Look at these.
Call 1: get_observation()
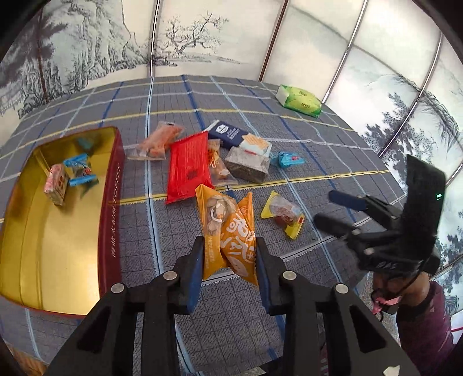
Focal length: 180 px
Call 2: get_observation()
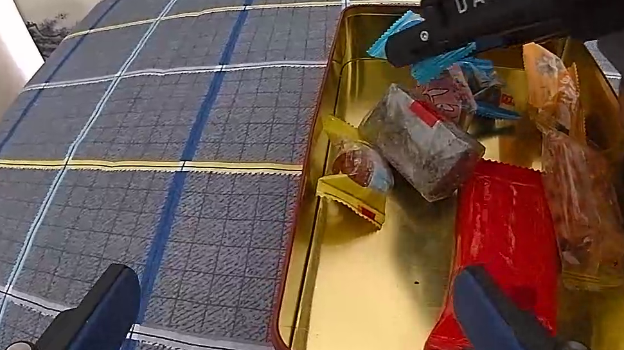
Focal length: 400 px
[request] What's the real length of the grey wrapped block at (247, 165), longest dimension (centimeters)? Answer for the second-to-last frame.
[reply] About 6.3cm.
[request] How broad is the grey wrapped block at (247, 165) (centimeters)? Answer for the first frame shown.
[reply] roughly 4.0cm
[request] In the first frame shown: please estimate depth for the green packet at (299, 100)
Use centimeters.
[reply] 45.6cm.
